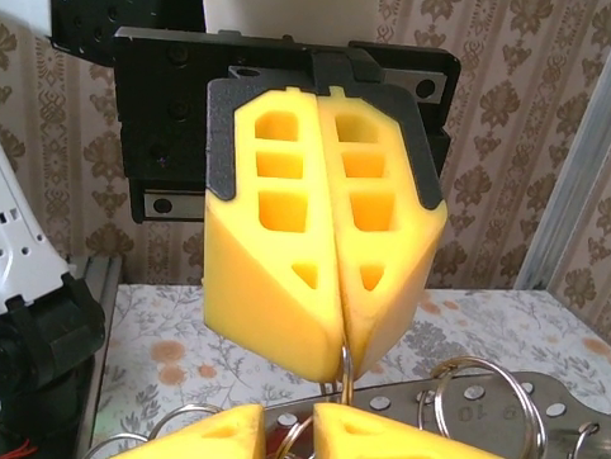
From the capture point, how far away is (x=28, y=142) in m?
0.634

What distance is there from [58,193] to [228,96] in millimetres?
646

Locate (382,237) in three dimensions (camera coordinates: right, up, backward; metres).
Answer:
(0.015, -0.002, -0.098)

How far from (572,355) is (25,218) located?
70.1 centimetres

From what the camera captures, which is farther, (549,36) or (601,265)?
(601,265)

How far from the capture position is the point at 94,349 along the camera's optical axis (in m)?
0.412

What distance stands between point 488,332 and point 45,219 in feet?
2.144

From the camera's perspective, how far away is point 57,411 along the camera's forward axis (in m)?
0.412

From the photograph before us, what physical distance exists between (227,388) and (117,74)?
45.9cm

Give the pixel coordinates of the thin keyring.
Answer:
(347, 379)

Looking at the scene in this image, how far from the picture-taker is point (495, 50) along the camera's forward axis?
72.9cm

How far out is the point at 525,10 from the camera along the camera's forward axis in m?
0.713

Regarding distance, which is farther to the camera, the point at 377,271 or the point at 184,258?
the point at 184,258

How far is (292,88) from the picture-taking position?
11.9 cm

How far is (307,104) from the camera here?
116mm

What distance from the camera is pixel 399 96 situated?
12.4cm

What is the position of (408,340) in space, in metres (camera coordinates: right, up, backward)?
(0.138, -0.149, -0.669)

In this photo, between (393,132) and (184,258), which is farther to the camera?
(184,258)
